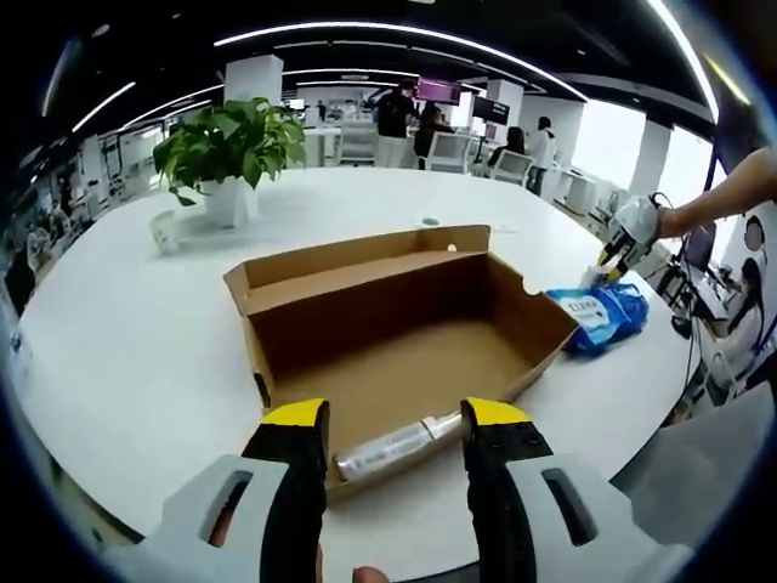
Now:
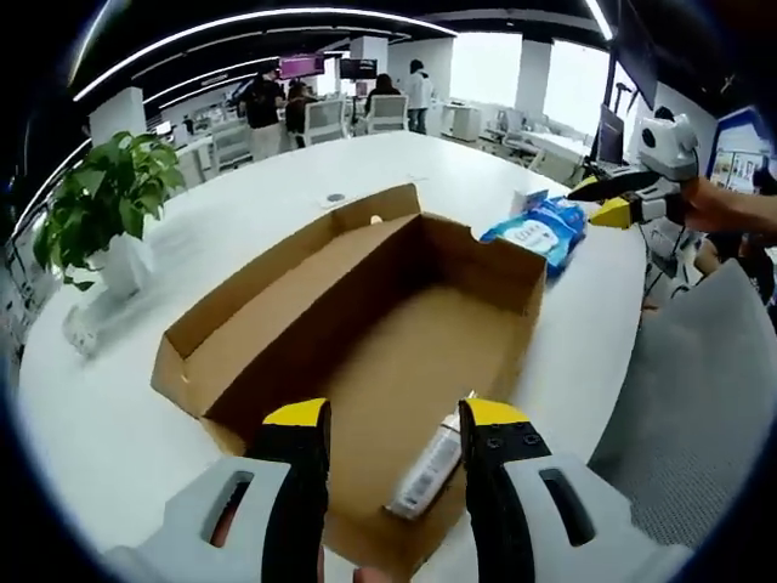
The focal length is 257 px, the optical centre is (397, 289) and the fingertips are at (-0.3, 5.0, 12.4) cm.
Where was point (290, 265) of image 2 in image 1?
[369, 258]
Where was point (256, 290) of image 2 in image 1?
[331, 265]
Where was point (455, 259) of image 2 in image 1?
[504, 303]
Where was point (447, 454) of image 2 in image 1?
[410, 444]
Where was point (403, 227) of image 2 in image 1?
[466, 258]
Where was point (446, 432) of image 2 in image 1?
[421, 428]
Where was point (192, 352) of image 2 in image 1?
[260, 286]
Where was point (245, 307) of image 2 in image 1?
[317, 273]
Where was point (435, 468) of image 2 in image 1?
[395, 450]
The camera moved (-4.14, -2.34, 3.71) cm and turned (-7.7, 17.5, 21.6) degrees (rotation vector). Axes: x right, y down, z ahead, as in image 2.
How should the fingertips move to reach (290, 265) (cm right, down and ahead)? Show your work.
In image 1: (369, 258)
Lens distortion: too large to triangulate
Depth ≈ 32.2 cm
Right of the camera ≈ -14.3 cm
Down from the camera ≈ -3.2 cm
From the fingertips = (right, down, depth) − fingertips = (-14.3, -3.2, 32.2) − (-0.3, 5.0, 12.4) = (-14.0, -8.2, 19.8) cm
If I closed now, would that point be between the fingertips? no
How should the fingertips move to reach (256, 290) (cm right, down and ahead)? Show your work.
In image 1: (331, 265)
Lens distortion: too large to triangulate
Depth ≈ 28.4 cm
Right of the camera ≈ -17.5 cm
Down from the camera ≈ 0.2 cm
From the fingertips = (right, down, depth) − fingertips = (-17.5, 0.2, 28.4) − (-0.3, 5.0, 12.4) = (-17.2, -4.8, 16.0) cm
If I closed now, would that point be between the fingertips? no
